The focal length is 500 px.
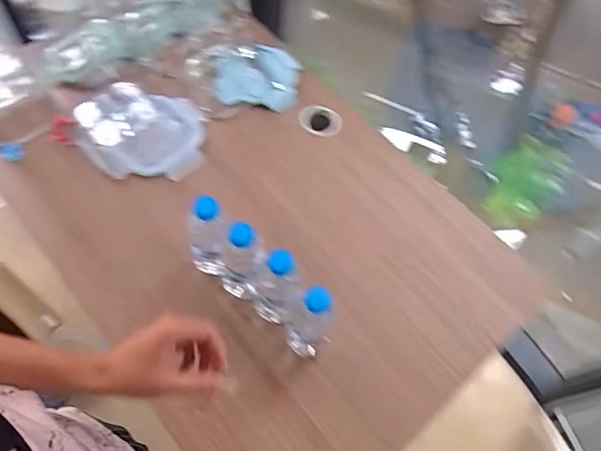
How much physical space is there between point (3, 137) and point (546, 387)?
144.0 cm

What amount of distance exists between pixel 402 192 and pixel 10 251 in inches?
34.16

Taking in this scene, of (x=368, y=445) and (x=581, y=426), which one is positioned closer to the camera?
(x=368, y=445)

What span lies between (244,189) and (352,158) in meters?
0.196

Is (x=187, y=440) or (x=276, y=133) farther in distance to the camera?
(x=276, y=133)

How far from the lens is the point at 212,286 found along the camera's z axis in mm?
752

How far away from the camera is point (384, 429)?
680mm

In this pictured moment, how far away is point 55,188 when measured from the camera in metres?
0.791

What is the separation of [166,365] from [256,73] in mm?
593

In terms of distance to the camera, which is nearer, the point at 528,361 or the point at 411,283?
the point at 411,283

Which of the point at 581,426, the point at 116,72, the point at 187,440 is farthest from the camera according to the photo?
the point at 581,426

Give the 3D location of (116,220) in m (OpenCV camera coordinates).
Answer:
(-0.286, -0.008, 0.775)

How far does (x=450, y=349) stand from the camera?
757mm

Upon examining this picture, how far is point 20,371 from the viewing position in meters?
0.453

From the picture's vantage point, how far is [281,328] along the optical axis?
737 millimetres

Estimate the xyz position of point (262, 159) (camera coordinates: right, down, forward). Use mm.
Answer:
(-66, -114, 868)

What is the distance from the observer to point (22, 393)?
1.497 ft

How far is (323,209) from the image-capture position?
33.11 inches

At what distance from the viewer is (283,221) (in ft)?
2.708

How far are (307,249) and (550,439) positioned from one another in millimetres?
953

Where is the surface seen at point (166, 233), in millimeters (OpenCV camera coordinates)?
(-206, 12, 765)

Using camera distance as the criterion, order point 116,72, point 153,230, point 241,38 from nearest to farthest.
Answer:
1. point 153,230
2. point 116,72
3. point 241,38

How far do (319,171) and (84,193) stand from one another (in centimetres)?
38.2
